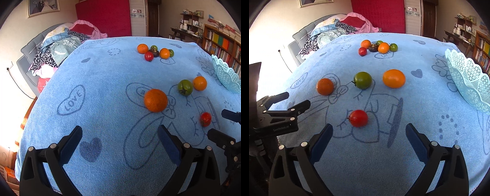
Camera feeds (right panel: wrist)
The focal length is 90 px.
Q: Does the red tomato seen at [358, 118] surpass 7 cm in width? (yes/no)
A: No.
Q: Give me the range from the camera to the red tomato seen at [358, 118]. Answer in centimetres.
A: I'd estimate 13.0 cm.
